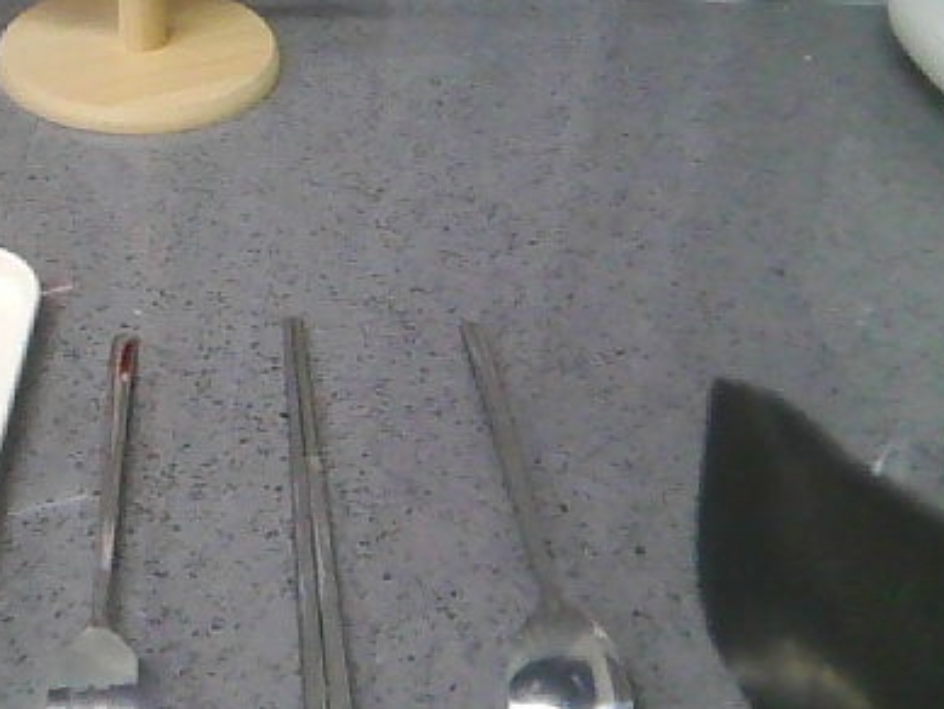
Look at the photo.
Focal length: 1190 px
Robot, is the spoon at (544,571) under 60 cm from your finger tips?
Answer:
yep
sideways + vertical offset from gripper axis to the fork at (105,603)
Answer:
left by 6.6 cm / down by 17.3 cm
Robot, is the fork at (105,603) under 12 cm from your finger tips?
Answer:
nope
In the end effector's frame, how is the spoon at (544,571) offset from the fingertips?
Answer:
right by 6.9 cm / down by 17.5 cm / forward by 21.2 cm
